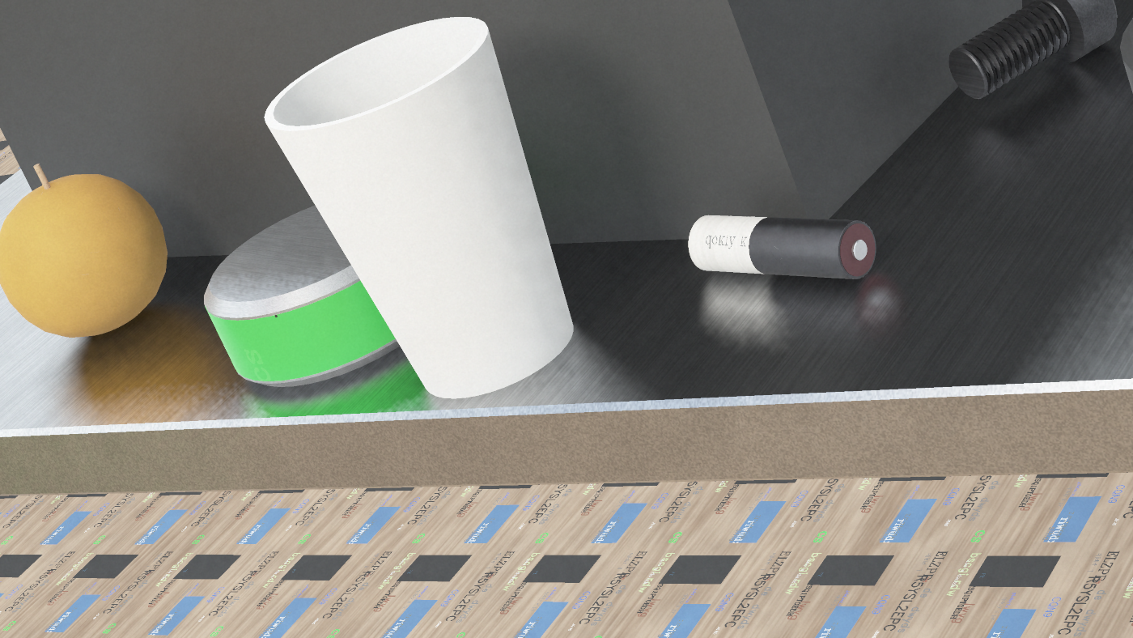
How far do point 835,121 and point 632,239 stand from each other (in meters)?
0.09

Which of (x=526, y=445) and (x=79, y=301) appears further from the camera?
(x=79, y=301)

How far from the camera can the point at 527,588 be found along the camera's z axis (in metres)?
2.26

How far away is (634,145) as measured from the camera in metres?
0.83

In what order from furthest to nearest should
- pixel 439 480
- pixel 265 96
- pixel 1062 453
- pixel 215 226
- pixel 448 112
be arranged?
pixel 215 226
pixel 265 96
pixel 439 480
pixel 448 112
pixel 1062 453

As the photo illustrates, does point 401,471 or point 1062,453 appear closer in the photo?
point 1062,453

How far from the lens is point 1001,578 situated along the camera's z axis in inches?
78.32

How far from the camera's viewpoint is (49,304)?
94.2 cm

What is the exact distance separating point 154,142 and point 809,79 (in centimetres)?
30.6

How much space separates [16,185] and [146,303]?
0.27 m

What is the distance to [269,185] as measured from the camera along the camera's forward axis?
37.73 inches

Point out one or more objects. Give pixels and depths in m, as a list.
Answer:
- battery (782, 246): 0.771 m
- cup (431, 201): 0.755 m

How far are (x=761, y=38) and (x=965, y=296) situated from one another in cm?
11.6

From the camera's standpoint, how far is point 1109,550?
1.97 m

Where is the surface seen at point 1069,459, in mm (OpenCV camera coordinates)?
(138, 38, 672)

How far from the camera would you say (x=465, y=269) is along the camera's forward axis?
30.21 inches

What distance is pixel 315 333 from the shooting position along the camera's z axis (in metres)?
0.84

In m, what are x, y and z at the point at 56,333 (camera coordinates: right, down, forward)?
(-0.200, 0.006, 0.959)
